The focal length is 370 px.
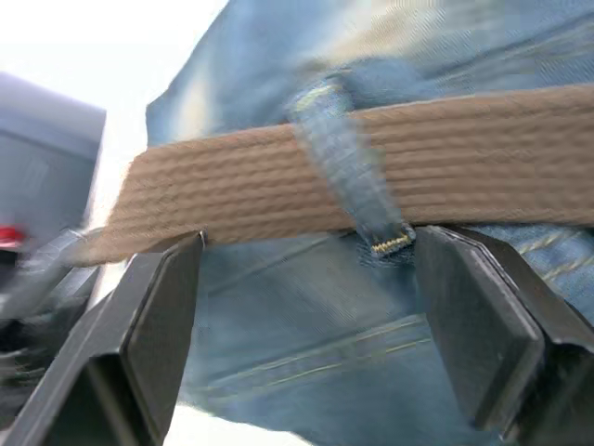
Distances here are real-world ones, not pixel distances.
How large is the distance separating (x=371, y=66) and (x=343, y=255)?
0.185 ft

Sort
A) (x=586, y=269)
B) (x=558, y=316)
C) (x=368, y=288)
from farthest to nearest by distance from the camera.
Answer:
(x=368, y=288), (x=586, y=269), (x=558, y=316)

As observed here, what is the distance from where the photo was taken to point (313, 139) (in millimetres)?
96

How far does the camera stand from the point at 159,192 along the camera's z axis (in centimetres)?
11.0

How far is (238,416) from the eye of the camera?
0.420 ft

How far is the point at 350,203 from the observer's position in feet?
0.30

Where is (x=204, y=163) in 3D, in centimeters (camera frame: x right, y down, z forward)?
(-2.6, -1.6, 10.6)

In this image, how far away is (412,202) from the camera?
88mm

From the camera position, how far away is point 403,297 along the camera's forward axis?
10.2 cm

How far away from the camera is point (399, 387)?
3.91 inches

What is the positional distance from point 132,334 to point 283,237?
4.9 cm

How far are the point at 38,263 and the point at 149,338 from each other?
0.14 m

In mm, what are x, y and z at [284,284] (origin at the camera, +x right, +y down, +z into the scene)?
(-3, 21, 118)

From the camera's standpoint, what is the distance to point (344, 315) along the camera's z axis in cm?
10.7

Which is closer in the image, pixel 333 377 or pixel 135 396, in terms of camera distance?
pixel 135 396

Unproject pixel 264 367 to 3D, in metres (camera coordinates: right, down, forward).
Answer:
(-0.010, 0.050, 0.122)

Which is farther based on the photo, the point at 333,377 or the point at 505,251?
the point at 333,377

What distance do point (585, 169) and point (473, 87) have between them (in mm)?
36

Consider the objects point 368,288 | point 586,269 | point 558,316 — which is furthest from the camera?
point 368,288

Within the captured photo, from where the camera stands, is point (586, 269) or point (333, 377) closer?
point (586, 269)

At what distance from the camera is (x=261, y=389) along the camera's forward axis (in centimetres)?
12.1

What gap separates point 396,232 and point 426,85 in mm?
44

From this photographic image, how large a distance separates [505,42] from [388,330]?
0.08 meters
